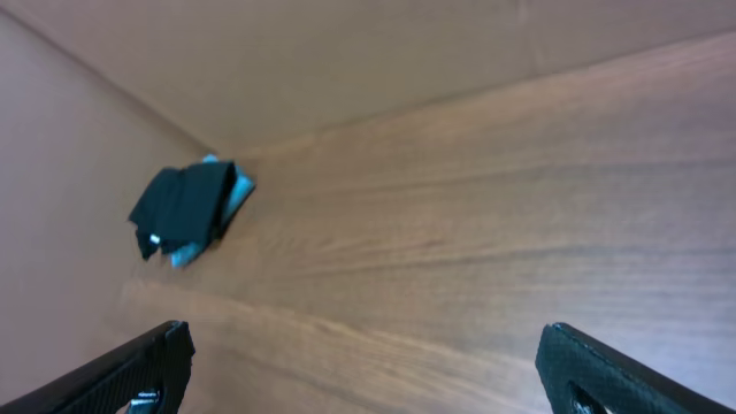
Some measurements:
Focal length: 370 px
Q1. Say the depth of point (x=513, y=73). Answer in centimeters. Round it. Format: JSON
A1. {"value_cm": 52}

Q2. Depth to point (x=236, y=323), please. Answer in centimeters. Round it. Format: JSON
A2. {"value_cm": 60}

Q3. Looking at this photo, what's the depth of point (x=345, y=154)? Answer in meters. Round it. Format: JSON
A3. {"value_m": 0.67}

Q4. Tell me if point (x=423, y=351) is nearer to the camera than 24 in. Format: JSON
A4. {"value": true}

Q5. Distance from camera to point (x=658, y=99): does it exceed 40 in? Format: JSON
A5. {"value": false}

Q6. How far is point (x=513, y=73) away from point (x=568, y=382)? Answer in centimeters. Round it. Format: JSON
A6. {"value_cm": 52}

